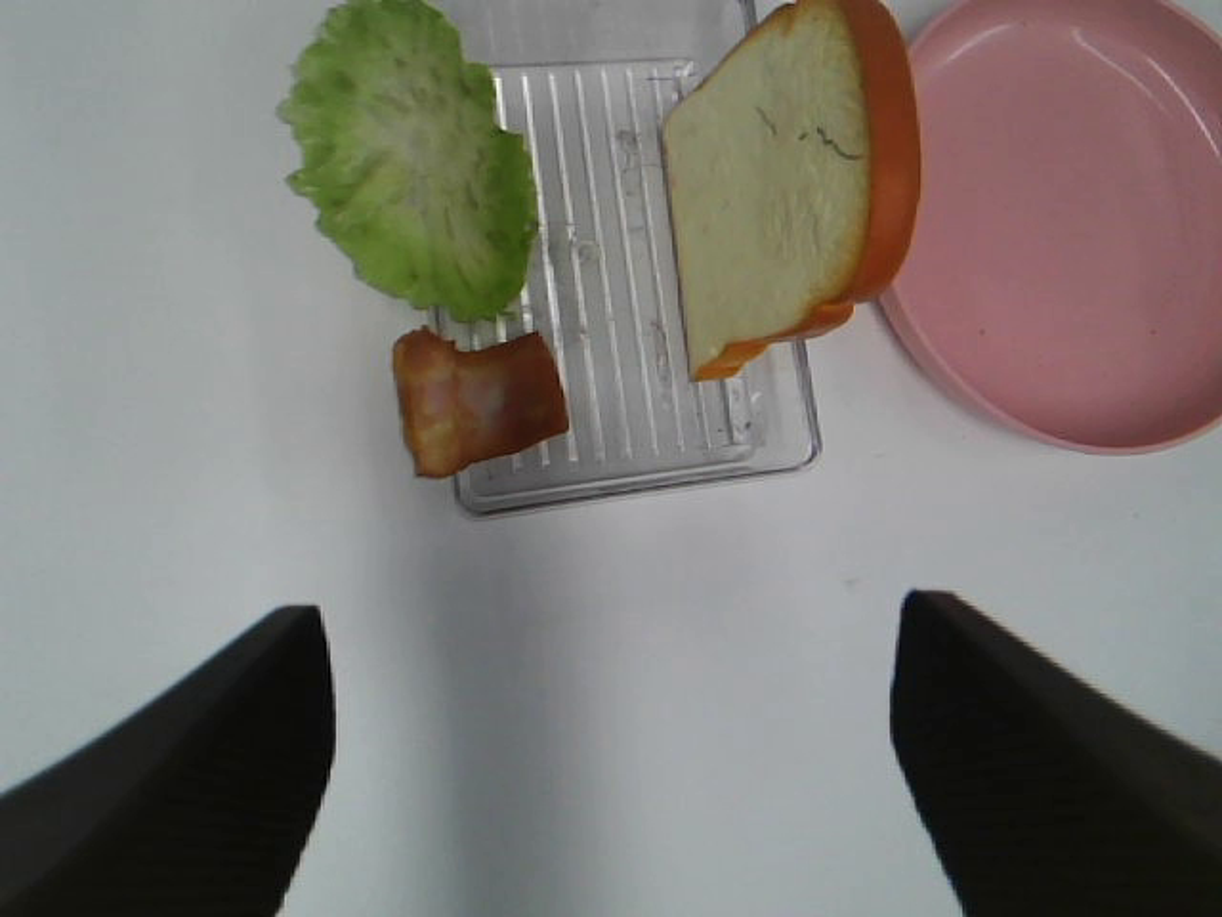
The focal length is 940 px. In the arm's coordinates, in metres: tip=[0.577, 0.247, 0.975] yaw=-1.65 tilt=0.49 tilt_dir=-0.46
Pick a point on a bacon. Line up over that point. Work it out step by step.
Bacon: pixel (478, 405)
Where the gripper would land: (465, 555)
Offset right in the image ≈ 0.002 m
Offset up in the image ≈ 0.057 m
Image right, in the arm's axes = (cos(yaw), sin(yaw)) = (cos(-1.65), sin(-1.65)) = (-0.079, -0.997)
Image up, in the arm's axes = (-sin(yaw), cos(yaw)) = (0.997, -0.079)
Move = offset right · image right + offset up · image up = 0.002 · (-0.079, -0.997) + 0.057 · (0.997, -0.079) = (0.057, -0.006) m
Goal = tip + move = (0.577, 0.247) + (0.057, -0.006) = (0.634, 0.241) m
Length of the move = √(0.057² + (-0.006)²) = 0.057 m
Lined up before moving (within 0.02 m)? 0.057 ≥ 0.02, so no
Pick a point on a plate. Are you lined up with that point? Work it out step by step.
Plate: pixel (1054, 297)
Where the gripper would land: (465, 555)
Offset right in the image ≈ 0.254 m
Offset up in the image ≈ 0.115 m
Image right, in the arm's axes = (cos(yaw), sin(yaw)) = (cos(-1.65), sin(-1.65)) = (-0.079, -0.997)
Image up, in the arm's axes = (-sin(yaw), cos(yaw)) = (0.997, -0.079)
Move = offset right · image right + offset up · image up = 0.254 · (-0.079, -0.997) + 0.115 · (0.997, -0.079) = (0.095, -0.262) m
Goal = tip + move = (0.577, 0.247) + (0.095, -0.262) = (0.672, -0.015) m
Length of the move = √(0.095² + (-0.262)²) = 0.279 m
Lined up (within 0.02 m)? 0.279 ≥ 0.02, so no
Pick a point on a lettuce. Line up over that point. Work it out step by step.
Lettuce: pixel (417, 186)
Where the gripper would land: (465, 555)
Offset right in the image ≈ -0.024 m
Offset up in the image ≈ 0.125 m
Image right, in the arm's axes = (cos(yaw), sin(yaw)) = (cos(-1.65), sin(-1.65)) = (-0.079, -0.997)
Image up, in the arm's axes = (-sin(yaw), cos(yaw)) = (0.997, -0.079)
Move = offset right · image right + offset up · image up = -0.024 · (-0.079, -0.997) + 0.125 · (0.997, -0.079) = (0.127, 0.014) m
Goal = tip + move = (0.577, 0.247) + (0.127, 0.014) = (0.704, 0.261) m
Length of the move = √(0.127² + 0.014²) = 0.128 m
Lined up before moving (within 0.02 m)? 0.128 ≥ 0.02, so no
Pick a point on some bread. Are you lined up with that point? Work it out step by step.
Bread: pixel (795, 144)
Where the gripper would land: (465, 555)
Offset right in the image ≈ 0.091 m
Offset up in the image ≈ 0.134 m
Image right, in the arm's axes = (cos(yaw), sin(yaw)) = (cos(-1.65), sin(-1.65)) = (-0.079, -0.997)
Image up, in the arm's axes = (-sin(yaw), cos(yaw)) = (0.997, -0.079)
Move = offset right · image right + offset up · image up = 0.091 · (-0.079, -0.997) + 0.134 · (0.997, -0.079) = (0.126, -0.101) m
Goal = tip + move = (0.577, 0.247) + (0.126, -0.101) = (0.703, 0.146) m
Length of the move = √(0.126² + (-0.101)²) = 0.161 m
Lined up (within 0.02 m)? 0.161 ≥ 0.02, so no
